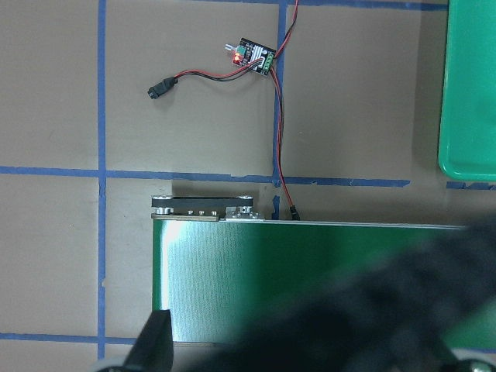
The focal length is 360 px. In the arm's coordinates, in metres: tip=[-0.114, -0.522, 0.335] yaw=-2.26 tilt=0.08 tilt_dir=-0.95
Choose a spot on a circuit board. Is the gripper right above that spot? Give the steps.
Circuit board: at (249, 50)
Where the gripper would land: (258, 227)
Error right in the image ≈ -0.006 m
Error up in the image ≈ 0.227 m
Image right, in the arm's axes = (cos(yaw), sin(yaw)) = (cos(-2.26), sin(-2.26)) = (-0.636, -0.772)
Image up, in the arm's axes = (-sin(yaw), cos(yaw)) = (0.772, -0.636)
Move = error right * image right + error up * image up = -0.006 * (-0.636, -0.772) + 0.227 * (0.772, -0.636) = (0.179, -0.140) m
Target = tip + move = (-0.114, -0.522) + (0.179, -0.140) = (0.065, -0.662) m
Length of the move = sqrt(0.179^2 + (-0.140)^2) = 0.227 m
Lined up (within 0.02 m)? 0.227 >= 0.02, so no
